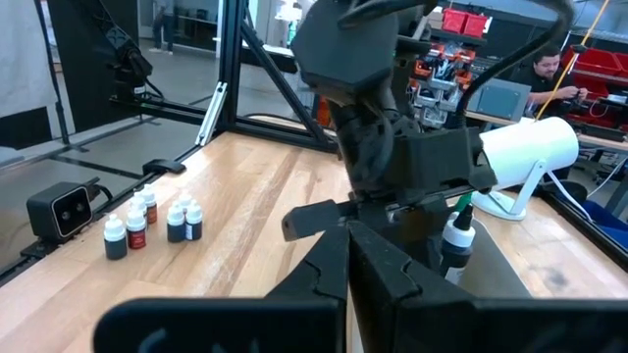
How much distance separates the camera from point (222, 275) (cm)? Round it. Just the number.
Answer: 33
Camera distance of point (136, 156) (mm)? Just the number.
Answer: 2341
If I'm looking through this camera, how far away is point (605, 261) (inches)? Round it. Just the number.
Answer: 19
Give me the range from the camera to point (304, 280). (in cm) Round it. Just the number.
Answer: 6
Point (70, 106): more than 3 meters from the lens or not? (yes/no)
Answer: No
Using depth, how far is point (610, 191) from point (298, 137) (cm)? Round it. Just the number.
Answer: 334
